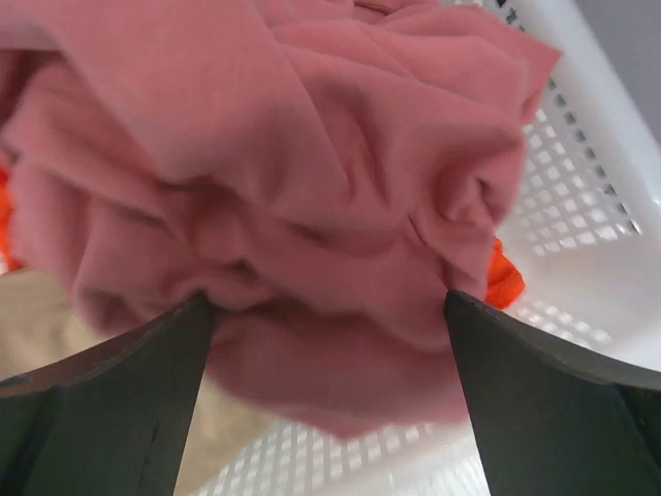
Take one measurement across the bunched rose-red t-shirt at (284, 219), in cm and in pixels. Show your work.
True size ≈ 16.8 cm
Edge pixels: (12, 219), (502, 219)
Apparent size = 502 − 12 = 490 px
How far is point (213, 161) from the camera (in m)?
0.11
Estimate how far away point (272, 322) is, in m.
0.14
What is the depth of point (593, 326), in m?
0.21
